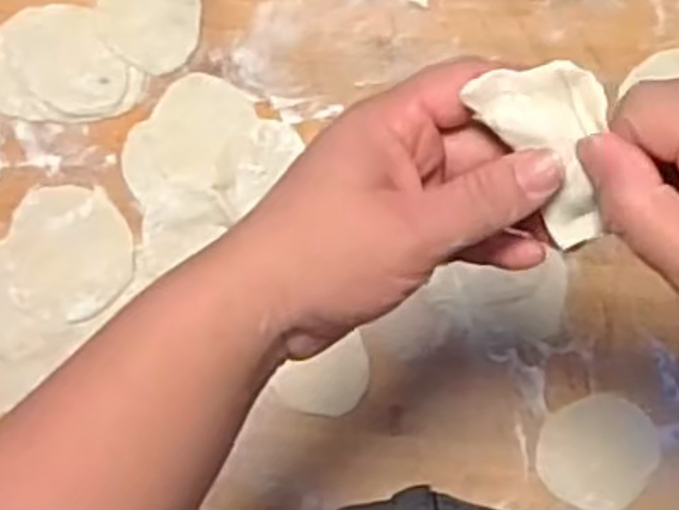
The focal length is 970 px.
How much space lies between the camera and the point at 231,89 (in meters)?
0.591

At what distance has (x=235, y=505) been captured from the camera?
581mm

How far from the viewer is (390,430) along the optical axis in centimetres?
58.2

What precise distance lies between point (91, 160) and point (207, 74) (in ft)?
0.291

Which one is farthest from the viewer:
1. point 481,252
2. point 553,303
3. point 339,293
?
point 553,303

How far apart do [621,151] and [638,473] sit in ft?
1.088

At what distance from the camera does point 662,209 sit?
0.296 m

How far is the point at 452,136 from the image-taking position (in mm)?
342

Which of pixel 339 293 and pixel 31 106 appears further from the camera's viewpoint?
pixel 31 106

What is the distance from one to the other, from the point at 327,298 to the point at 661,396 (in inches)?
13.26

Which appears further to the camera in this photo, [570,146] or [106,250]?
[106,250]

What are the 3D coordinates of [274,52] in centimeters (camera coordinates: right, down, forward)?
(-4.0, -12.5, 59.1)

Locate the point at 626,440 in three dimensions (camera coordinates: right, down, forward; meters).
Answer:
(0.172, 0.111, 0.577)

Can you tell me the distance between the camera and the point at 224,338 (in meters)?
0.309

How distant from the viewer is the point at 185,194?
1.928 ft

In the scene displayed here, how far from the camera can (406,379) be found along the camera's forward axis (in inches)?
22.86

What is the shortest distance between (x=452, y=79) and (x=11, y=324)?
369mm

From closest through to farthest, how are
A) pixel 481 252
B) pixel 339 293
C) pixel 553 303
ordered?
pixel 339 293 < pixel 481 252 < pixel 553 303

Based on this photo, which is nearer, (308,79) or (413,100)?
(413,100)

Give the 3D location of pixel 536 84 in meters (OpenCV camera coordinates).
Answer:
(0.066, -0.057, 0.319)

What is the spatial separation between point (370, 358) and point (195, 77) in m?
0.201

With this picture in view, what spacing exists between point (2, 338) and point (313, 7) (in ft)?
0.908

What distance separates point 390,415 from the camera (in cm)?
58.1
